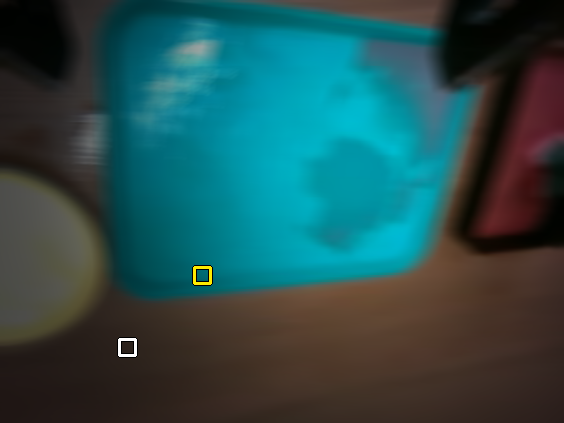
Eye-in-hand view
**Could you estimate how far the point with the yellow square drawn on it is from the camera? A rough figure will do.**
Close to 17 inches.

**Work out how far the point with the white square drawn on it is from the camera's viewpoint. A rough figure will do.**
It's about 18 inches away.

